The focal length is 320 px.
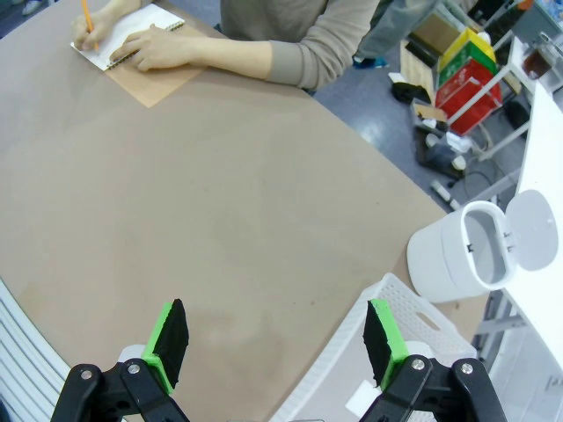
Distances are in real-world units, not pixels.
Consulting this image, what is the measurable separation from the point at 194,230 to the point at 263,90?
0.289 m

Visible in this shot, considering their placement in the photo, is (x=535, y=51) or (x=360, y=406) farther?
(x=535, y=51)

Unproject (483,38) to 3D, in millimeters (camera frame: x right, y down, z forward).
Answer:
(1715, -1530, 2019)

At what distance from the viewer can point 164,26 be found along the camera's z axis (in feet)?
1.787

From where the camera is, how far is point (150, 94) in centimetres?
48.9

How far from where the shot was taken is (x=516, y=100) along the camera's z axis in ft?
7.358

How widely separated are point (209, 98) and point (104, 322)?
15.34 inches

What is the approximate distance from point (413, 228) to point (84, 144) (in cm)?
57.0

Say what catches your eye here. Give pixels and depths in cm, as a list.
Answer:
- notebook [145,83]: 49.4 cm
- white lidded bin [457,251]: 38.8 cm

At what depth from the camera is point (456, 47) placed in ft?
6.731

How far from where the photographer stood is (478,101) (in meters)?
1.681

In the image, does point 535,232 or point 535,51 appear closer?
point 535,232

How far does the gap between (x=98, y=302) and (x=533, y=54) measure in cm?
214.0

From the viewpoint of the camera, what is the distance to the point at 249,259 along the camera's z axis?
0.440 meters

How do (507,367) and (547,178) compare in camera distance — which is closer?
(547,178)

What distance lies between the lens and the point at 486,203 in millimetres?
418

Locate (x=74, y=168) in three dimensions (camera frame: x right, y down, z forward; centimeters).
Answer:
(-31.7, -7.6, 41.5)

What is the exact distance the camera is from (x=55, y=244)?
0.373 m
